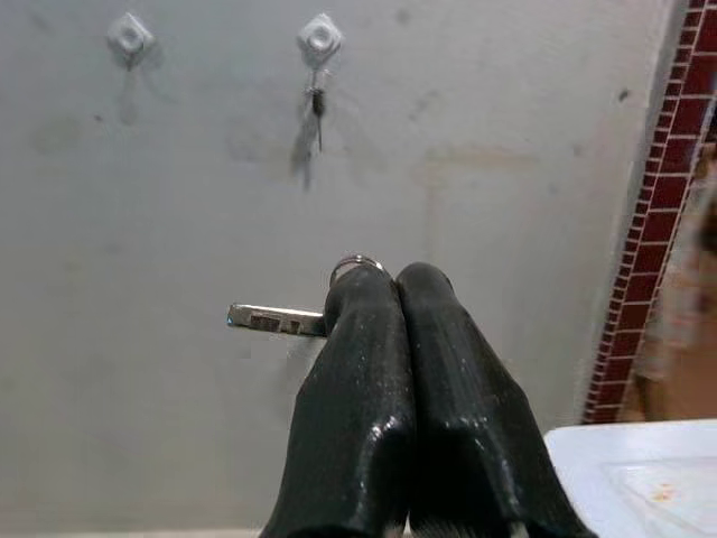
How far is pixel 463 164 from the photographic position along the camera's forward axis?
0.641m

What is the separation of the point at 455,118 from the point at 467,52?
3.30 inches

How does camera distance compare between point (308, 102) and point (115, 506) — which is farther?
point (115, 506)

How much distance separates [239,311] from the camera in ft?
0.369

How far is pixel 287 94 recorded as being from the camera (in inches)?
23.38

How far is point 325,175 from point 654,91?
17.49 inches

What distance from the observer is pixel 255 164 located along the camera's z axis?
0.622 m

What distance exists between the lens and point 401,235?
2.212 feet

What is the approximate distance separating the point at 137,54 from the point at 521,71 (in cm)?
48.9

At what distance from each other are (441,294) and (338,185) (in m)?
0.572

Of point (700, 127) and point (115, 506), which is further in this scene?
point (115, 506)

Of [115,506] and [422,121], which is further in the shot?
[115,506]

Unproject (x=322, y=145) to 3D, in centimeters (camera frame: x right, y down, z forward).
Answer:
(-4.6, -16.3, 62.0)

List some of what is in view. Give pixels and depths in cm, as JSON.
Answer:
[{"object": "key", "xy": [275, 321], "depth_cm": 10.7}]

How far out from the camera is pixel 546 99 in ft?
1.956

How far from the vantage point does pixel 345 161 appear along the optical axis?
24.82 inches

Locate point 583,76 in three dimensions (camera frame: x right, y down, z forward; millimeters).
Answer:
(293, -241, 578)

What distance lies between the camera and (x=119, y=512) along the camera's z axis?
82.6cm
